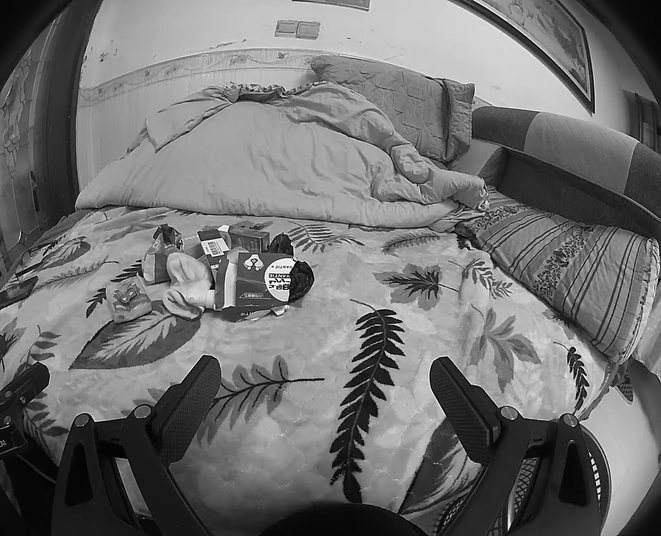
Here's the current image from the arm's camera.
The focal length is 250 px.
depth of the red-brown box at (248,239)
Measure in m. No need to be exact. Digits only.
0.36
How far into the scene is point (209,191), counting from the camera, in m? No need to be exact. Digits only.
0.56
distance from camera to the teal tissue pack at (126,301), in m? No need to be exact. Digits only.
0.25
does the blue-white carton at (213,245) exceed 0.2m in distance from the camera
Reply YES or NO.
YES.
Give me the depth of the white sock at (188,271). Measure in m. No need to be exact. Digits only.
0.30
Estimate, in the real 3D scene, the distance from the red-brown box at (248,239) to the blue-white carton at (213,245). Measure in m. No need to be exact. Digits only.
0.06
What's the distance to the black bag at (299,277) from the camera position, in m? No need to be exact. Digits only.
0.32
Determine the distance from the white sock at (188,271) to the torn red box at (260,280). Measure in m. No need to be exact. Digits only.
0.11
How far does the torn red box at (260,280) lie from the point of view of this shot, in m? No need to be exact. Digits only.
0.28
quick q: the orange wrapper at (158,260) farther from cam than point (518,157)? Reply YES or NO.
NO.
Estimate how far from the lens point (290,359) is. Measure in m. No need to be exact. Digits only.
0.24
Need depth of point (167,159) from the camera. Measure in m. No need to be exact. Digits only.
0.54
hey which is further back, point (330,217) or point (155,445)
point (330,217)
